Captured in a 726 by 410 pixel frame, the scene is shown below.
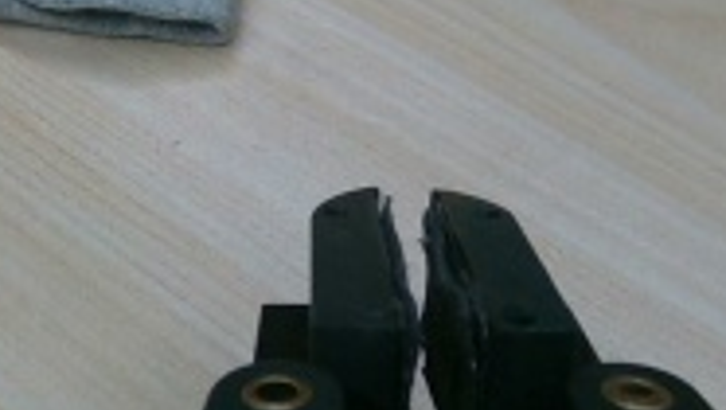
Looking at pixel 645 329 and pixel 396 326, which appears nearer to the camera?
pixel 396 326

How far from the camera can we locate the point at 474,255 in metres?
0.082

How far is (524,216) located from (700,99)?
45mm

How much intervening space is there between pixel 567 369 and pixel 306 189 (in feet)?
0.291

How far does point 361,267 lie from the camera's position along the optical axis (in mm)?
81

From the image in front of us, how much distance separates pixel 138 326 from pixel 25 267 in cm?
2.4

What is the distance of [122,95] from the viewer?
164 millimetres

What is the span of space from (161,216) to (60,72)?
0.135 feet

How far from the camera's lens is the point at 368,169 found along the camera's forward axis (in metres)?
0.156

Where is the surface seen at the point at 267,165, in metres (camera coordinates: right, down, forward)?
(-0.018, -0.007, 0.156)

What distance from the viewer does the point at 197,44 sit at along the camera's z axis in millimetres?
171

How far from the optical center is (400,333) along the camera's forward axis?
0.072 m

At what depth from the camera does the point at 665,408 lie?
65mm

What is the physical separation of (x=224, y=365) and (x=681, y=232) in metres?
0.082

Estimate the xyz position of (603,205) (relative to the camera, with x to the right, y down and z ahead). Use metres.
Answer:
(0.043, 0.000, 0.153)

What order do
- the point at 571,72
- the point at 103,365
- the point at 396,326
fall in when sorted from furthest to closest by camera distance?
1. the point at 571,72
2. the point at 103,365
3. the point at 396,326

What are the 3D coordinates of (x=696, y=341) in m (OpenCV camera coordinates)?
(0.054, 0.022, 0.140)

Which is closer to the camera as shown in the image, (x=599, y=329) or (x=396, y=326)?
(x=396, y=326)

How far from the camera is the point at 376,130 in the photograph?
16.1 centimetres

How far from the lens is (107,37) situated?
6.76 inches

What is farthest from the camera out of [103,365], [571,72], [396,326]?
[571,72]
